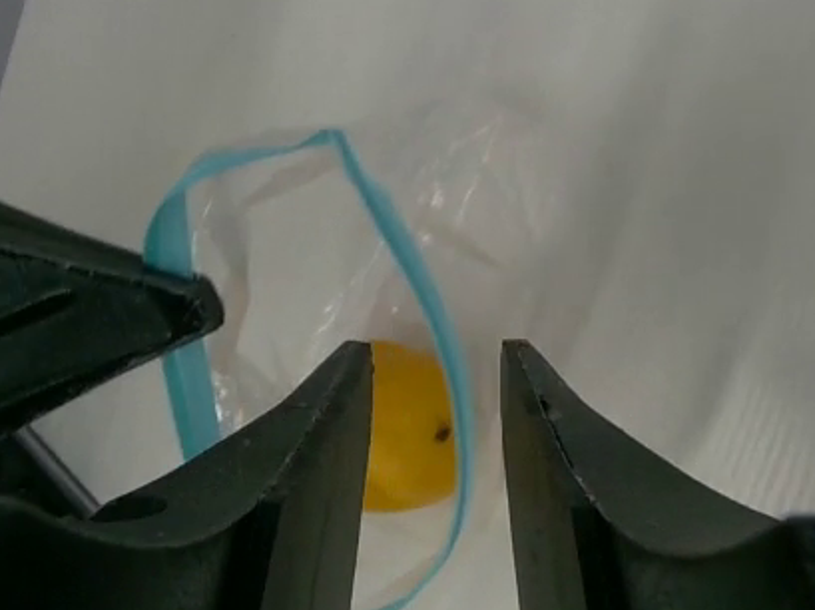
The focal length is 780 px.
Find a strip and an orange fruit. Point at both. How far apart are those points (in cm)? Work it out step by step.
Strip: pixel (413, 282), depth ~ 35.2 cm
Orange fruit: pixel (403, 449), depth ~ 29.3 cm
Offset in the image plane ~ 6.0 cm
Depth offset = 35.2 - 29.3 = 5.9 cm
Distance = sqrt(offset in the image plane**2 + depth offset**2) = sqrt(6.0**2 + 5.9**2) = 8.4 cm
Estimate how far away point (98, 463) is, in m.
0.495
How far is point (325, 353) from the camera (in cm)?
38.8
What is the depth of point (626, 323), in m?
0.301
